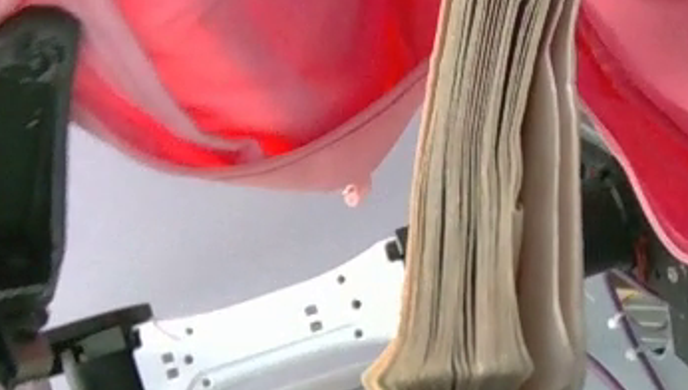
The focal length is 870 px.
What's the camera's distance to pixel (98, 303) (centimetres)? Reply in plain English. Pixel (98, 303) sits about 80.6 cm away.
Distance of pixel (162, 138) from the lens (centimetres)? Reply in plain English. Depth: 27.3 cm.
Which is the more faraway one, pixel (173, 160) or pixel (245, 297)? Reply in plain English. Pixel (245, 297) sits farther back.
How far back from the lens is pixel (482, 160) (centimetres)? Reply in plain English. Close to 9.2 cm.
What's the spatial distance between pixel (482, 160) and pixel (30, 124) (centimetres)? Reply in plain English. Best guess: 18.0 cm.
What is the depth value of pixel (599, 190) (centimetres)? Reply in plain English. About 53.4 cm.
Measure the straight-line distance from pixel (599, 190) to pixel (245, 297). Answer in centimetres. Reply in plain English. Close to 40.5 cm.
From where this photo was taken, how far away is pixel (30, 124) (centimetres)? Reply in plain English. Depth: 24.5 cm.
